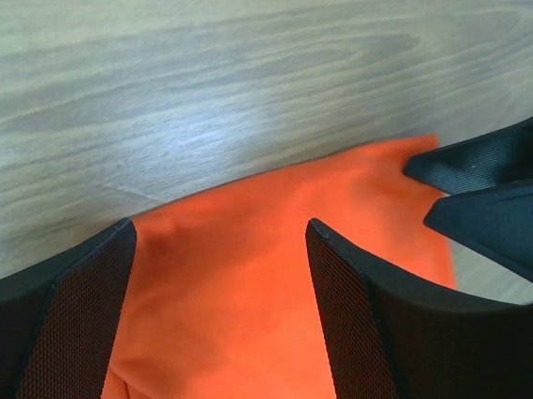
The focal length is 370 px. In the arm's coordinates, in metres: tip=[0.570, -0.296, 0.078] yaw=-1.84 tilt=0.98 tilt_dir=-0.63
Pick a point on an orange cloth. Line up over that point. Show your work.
Orange cloth: pixel (219, 325)
Spot straight below the gripper: (188, 219)
Offset right in the image ≈ 0.013 m
Offset up in the image ≈ -0.050 m
Image right, in the arm's axes = (cos(yaw), sin(yaw)) = (cos(-1.84), sin(-1.84)) = (-0.266, -0.964)
Image up, in the arm's axes = (-sin(yaw), cos(yaw)) = (0.964, -0.266)
Move = offset right × image right + offset up × image up = 0.013 × (-0.266, -0.964) + (-0.050) × (0.964, -0.266) = (-0.052, 0.001) m
Target = tip + move = (0.570, -0.296) + (-0.052, 0.001) = (0.518, -0.295) m
Length of the move = √((-0.052)² + 0.001²) = 0.052 m
Lined up before moving (within 0.02 m)? 0.052 ≥ 0.02, so no
